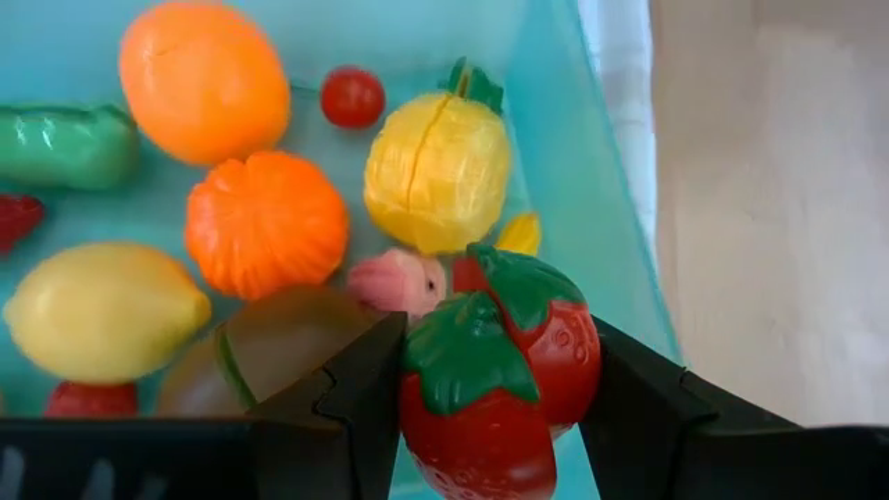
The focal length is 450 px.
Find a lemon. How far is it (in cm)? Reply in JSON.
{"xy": [102, 311], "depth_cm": 12.4}
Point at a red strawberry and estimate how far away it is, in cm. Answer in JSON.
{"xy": [496, 374], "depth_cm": 7.6}
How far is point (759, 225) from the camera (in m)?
0.188
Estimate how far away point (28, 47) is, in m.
0.166
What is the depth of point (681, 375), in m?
0.071
